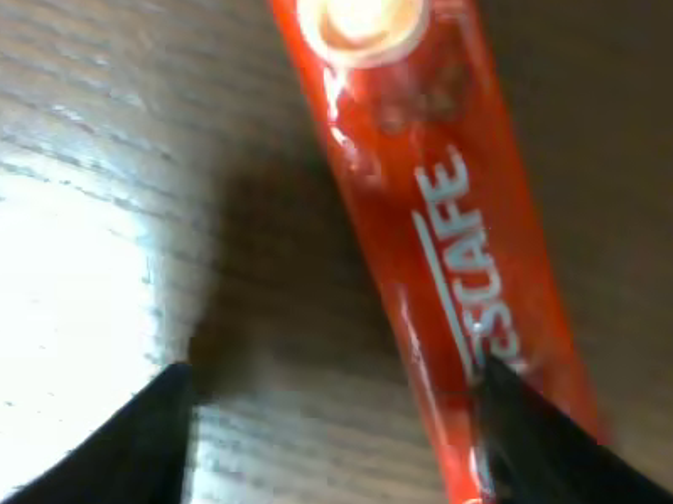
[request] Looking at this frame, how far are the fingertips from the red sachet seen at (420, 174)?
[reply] 44 mm.
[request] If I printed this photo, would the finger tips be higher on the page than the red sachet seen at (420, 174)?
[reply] No.
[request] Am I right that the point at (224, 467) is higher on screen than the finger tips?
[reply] No.
